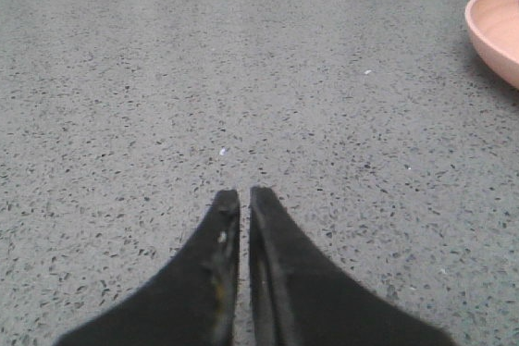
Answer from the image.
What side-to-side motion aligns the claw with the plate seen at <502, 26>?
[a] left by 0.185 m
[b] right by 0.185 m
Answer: b
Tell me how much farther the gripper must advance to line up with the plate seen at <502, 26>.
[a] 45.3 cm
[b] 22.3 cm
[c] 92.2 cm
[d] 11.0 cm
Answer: b
